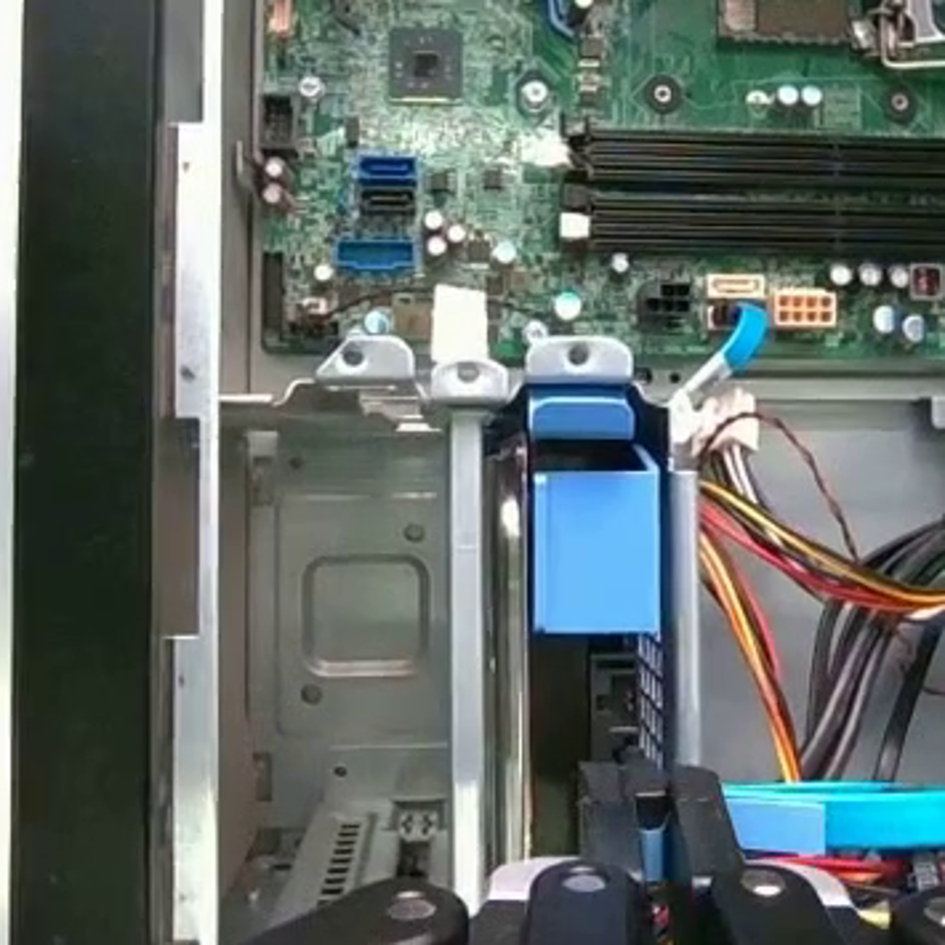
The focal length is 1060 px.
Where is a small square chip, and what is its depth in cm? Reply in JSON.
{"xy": [421, 51], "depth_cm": 31.4}
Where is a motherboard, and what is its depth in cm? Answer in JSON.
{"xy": [576, 83], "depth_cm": 31.9}
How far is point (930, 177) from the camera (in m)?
0.32
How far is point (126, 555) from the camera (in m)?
0.15
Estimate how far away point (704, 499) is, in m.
0.29
